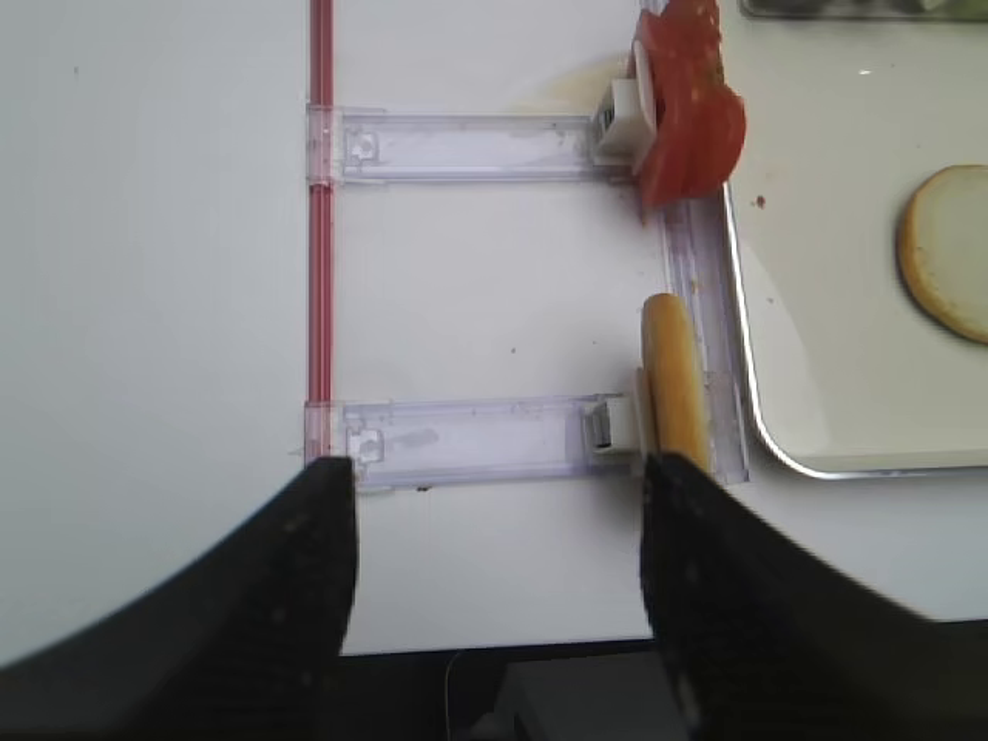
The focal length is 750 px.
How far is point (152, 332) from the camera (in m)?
0.33
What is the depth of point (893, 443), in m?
0.34
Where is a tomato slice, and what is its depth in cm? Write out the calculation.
Position in the image: (690, 161)
Edges: (657, 104), (742, 103)
Size in the image = sqrt((742 - 657)^2 + (104 - 103)^2) = 85 px
Physical size ≈ 3.4 cm
Depth = focal length * physical size / size in the image = 750 * 3.4 / 85 = 30.0 cm
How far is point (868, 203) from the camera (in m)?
0.37
